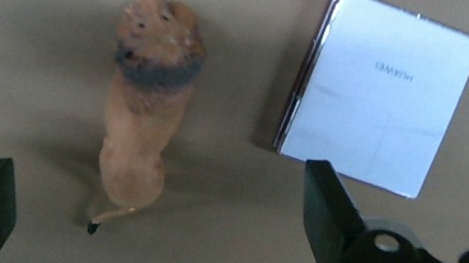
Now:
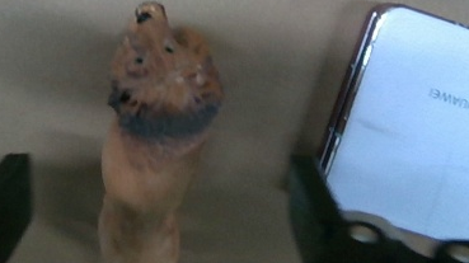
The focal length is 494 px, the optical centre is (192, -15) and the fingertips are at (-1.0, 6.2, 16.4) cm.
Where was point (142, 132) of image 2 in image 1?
[141, 81]
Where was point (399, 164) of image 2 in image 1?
[348, 123]
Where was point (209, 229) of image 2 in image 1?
[187, 173]
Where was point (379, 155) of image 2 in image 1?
[331, 115]
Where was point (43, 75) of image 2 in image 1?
[54, 39]
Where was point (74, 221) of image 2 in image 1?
[74, 162]
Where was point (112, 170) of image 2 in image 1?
[113, 115]
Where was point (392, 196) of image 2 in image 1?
[340, 149]
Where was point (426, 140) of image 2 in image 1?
[371, 104]
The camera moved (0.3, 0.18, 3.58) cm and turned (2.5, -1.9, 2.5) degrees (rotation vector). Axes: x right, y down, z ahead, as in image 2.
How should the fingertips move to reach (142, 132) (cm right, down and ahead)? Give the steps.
In image 1: (141, 81)
Lens distortion: small
With the camera's turn undone = (141, 81) rotated by (-2.5, 1.9, -2.5) degrees = (162, 105)
Shift in y = 105 - 132 = -27 px
Pixels from centre = 105 - (-15) = 120 px
Depth = (focal length · move down - pixels from centre · move ahead) / shift = (494 · 0.18 - 120 · 3.58) / (-27) = (88.92 - 429.6) / (-27) = -340.68 / (-27) = 12.6 cm
Right of the camera = (x - centre x) · depth / focal length = (142 - 192) · 12.6 / 494 = -1.3 cm
Down from the camera = (y - centre y) · depth / focal length = (132 - (-15)) · 12.6 / 494 = 3.7 cm
Offset = (right, down, depth) - fingertips = (-1.3, 3.7, 12.6) - (-1.0, 6.2, 16.4) = (-0.3, -2.5, -3.8) cm
If I closed now, would that point be between the fingertips? no
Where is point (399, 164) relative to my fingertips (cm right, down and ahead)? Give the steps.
In image 1: (348, 123)
Lens distortion: small, but the point shifts too little to triangulate reliably
Depth ≈ 19.3 cm
Right of the camera ≈ 8.2 cm
Down from the camera ≈ 7.1 cm
Offset = (right, down, depth) - fingertips = (8.2, 7.1, 19.3) - (-1.0, 6.2, 16.4) = (9.2, 0.9, 2.9) cm
If I closed now, would that point be between the fingertips? no
